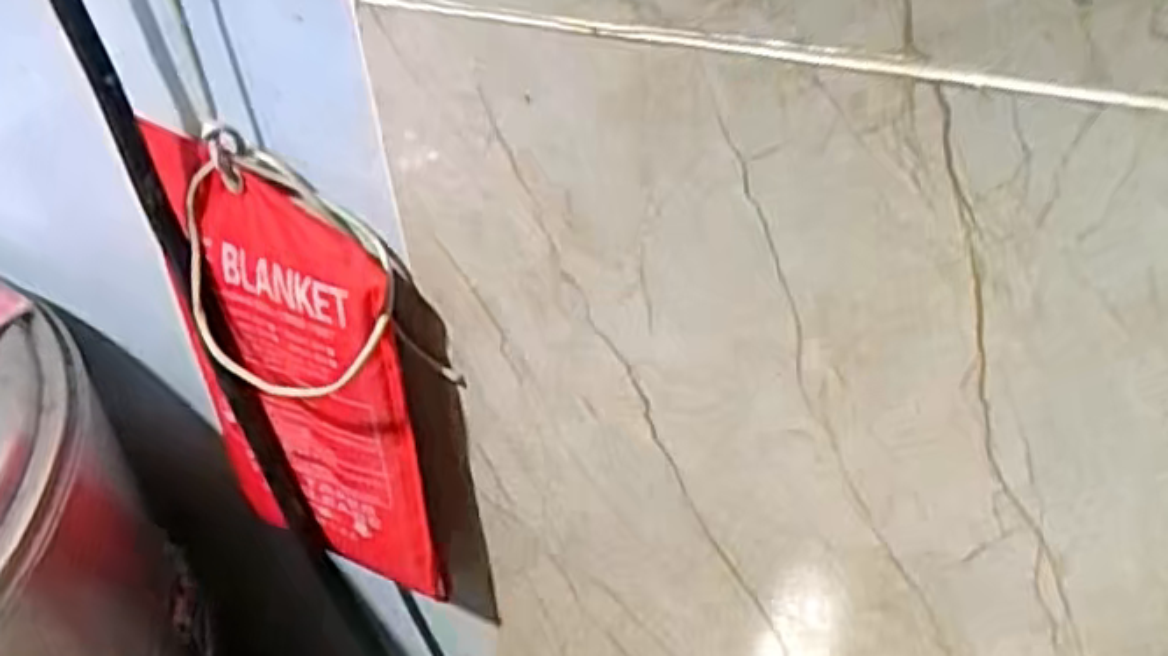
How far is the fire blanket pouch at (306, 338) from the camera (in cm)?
69.5
